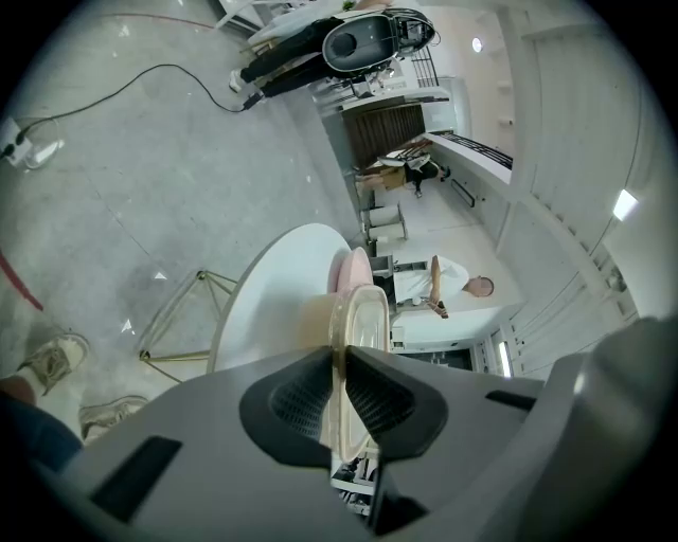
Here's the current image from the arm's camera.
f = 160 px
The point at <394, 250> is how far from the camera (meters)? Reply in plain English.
The camera depth at the point at <394, 250> is 3.55 metres.
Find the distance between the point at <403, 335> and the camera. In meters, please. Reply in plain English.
From where the picture was taken, the point at <403, 335> is about 2.66 metres away.
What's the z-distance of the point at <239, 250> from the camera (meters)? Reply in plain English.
The image puts the point at <239, 250> at a depth of 0.83 metres.
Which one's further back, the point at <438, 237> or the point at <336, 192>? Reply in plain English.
Of the point at <438, 237> and the point at <336, 192>, the one farther from the camera is the point at <438, 237>.
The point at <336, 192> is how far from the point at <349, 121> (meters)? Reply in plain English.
From the point at <349, 121> to the point at <336, 192> it is 2.42 metres.
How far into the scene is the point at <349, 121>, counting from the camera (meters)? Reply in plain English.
In camera coordinates, the point at <349, 121> has a depth of 2.89 metres.
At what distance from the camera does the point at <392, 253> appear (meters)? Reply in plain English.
From the lens, the point at <392, 253> is about 3.50 metres away.
